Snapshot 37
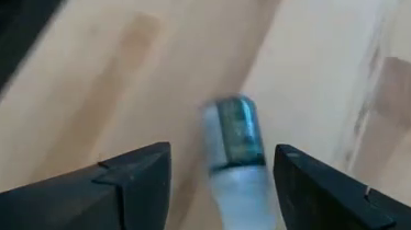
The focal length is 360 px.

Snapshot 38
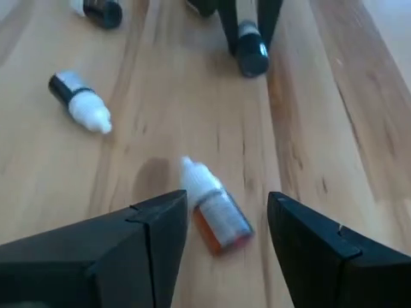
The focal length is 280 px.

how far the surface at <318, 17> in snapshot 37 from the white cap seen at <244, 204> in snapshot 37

3in

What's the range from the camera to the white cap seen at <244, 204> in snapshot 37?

4in

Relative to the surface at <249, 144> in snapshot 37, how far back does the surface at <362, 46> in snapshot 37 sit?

1in

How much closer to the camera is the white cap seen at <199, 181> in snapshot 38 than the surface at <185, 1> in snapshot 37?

1in

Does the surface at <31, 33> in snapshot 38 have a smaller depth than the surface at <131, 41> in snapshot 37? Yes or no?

no

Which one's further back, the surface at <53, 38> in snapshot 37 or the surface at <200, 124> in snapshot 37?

the surface at <53, 38> in snapshot 37

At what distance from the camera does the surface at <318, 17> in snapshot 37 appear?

5in

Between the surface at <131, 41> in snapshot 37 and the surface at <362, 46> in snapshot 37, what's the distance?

4in

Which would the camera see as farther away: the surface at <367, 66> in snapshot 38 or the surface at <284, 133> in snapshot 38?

the surface at <367, 66> in snapshot 38

